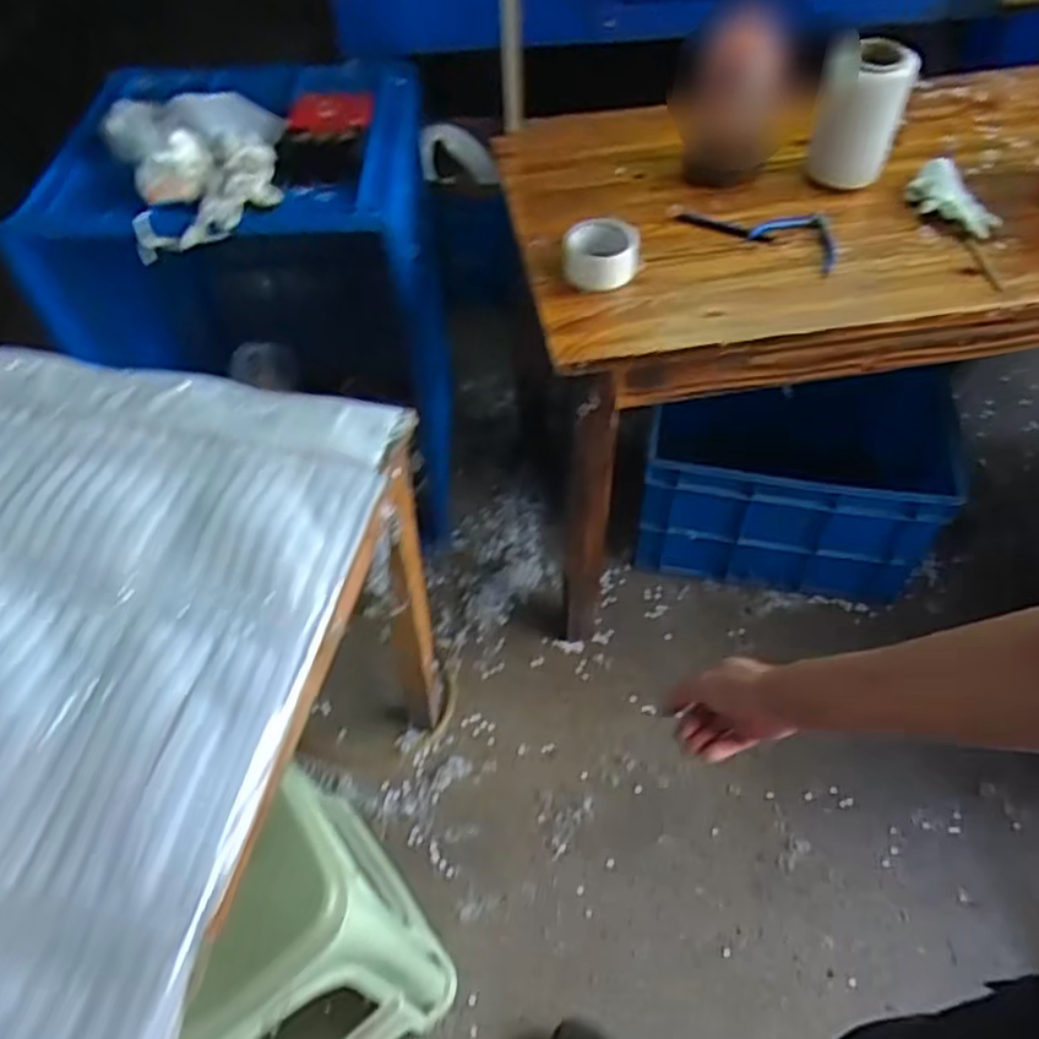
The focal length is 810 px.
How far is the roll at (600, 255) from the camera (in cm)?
104.3
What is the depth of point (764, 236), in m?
1.09
